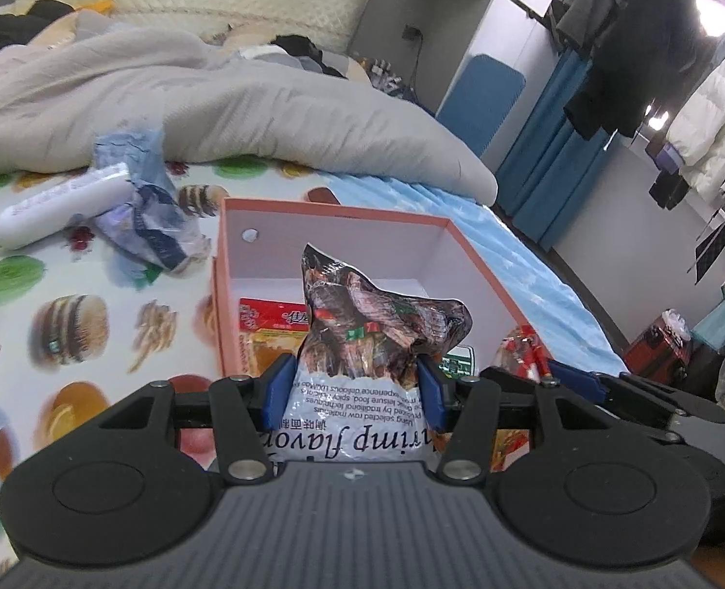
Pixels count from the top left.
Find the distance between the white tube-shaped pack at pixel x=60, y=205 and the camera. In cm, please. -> Roughly 33.0 cm.
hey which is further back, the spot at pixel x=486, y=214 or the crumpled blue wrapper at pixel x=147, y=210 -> The spot at pixel x=486, y=214.
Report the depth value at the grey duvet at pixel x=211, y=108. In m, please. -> Roughly 0.537 m.
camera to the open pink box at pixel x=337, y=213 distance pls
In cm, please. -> Roughly 41.7 cm.
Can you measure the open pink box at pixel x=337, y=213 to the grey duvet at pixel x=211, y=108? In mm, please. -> Roughly 348 mm.
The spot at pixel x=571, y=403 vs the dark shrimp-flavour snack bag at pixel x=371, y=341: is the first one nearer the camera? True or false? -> True.
